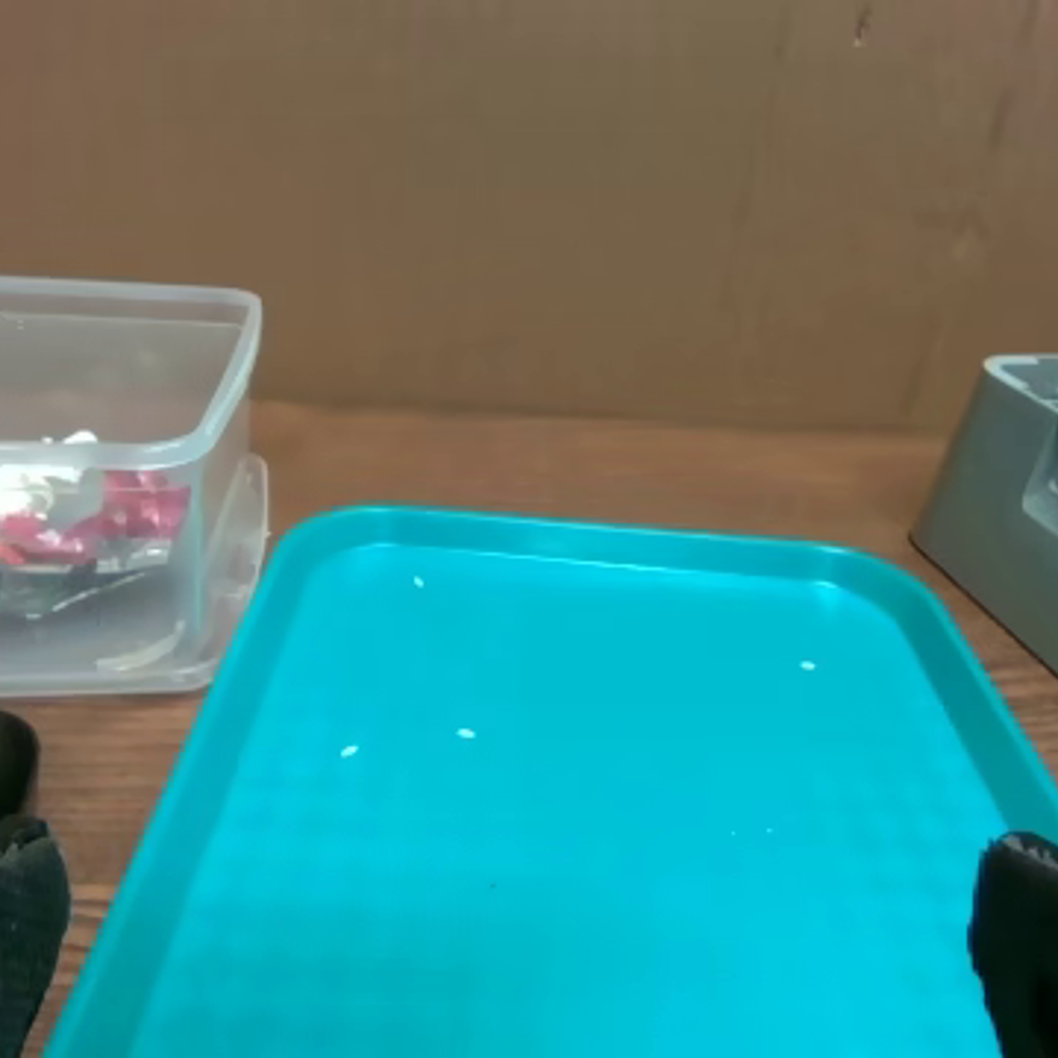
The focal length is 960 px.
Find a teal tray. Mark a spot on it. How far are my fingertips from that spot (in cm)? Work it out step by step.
Where the fingertips would meet: pixel (513, 869), depth ≈ 9.5 cm
Teal tray: pixel (609, 768), depth ≈ 34.3 cm
Ahead = object depth - fingertip depth = 34.3 - 9.5 = 24.8 cm
Right of the fingertips ≈ 3.2 cm
Down from the fingertips ≈ 5.1 cm
Total distance = √(ahead² + right² + down²) = √(24.8² + 3.2² + 5.1²) = 25.5 cm
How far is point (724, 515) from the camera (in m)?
0.53
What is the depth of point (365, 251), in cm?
55.9
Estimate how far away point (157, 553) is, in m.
0.33
